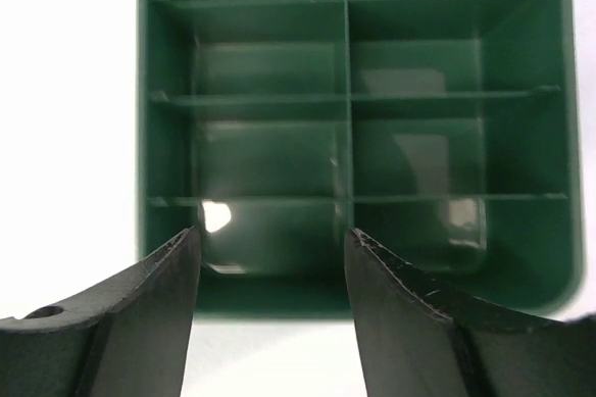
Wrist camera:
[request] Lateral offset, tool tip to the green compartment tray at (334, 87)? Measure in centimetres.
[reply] Right 4.6cm.
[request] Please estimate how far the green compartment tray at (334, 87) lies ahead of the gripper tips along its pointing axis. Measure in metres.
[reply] 0.169m.
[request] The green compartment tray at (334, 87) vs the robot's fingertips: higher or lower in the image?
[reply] Higher.
